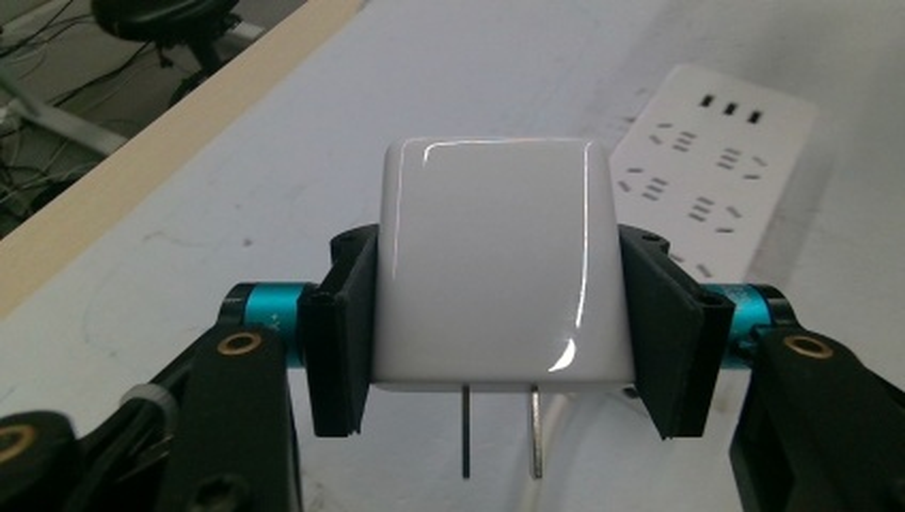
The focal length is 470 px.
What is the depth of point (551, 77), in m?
0.349
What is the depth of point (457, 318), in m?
0.089
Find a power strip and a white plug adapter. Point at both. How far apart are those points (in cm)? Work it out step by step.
Power strip: pixel (705, 154), depth ≈ 25.8 cm
White plug adapter: pixel (504, 316), depth ≈ 8.8 cm
Gap across the image ≈ 14.8 cm
Depth gap = 25.8 − 8.8 = 17.0 cm
Straight-line distance = √(gap across the image² + depth gap²) = √(14.8² + 17.0²) = 22.5 cm
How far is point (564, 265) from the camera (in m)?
0.090
